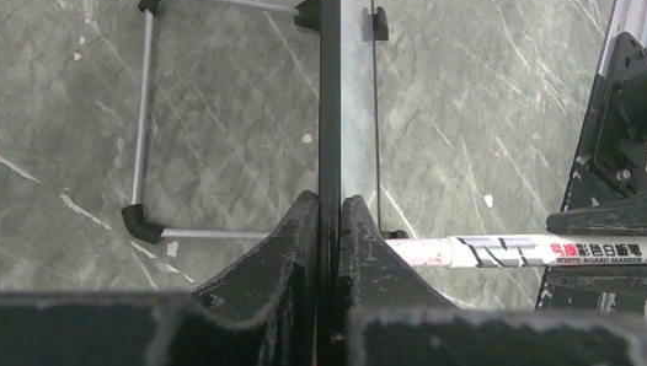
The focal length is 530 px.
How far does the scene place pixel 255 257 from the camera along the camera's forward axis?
0.325ft

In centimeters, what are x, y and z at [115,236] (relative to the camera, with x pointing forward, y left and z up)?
(29.1, 11.0, -2.8)

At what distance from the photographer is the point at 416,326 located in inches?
1.36

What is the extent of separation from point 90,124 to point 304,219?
0.221 metres

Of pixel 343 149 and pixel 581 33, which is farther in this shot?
pixel 581 33

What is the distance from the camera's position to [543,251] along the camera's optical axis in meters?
0.161

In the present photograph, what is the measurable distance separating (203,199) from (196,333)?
282mm

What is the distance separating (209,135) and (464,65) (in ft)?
0.767

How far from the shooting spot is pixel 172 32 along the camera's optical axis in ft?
1.092

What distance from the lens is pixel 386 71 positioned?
15.87 inches

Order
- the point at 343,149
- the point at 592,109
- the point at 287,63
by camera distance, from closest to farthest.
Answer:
1. the point at 343,149
2. the point at 287,63
3. the point at 592,109

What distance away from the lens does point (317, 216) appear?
12.4 centimetres

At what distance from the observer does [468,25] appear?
18.08 inches

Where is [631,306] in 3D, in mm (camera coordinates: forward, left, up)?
(459, -272, -109)

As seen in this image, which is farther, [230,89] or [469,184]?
[469,184]

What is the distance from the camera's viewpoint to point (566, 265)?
0.532 feet

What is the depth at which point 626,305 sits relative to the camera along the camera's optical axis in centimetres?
45.6

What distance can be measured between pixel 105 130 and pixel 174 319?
0.950 feet

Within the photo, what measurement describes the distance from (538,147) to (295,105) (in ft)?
0.763

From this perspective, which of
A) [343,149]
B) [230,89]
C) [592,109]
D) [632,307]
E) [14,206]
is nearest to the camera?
[343,149]

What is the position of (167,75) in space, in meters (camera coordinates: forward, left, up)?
(0.324, 0.094, 0.066)

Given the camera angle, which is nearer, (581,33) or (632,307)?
(632,307)

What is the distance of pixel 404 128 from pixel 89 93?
0.214 m
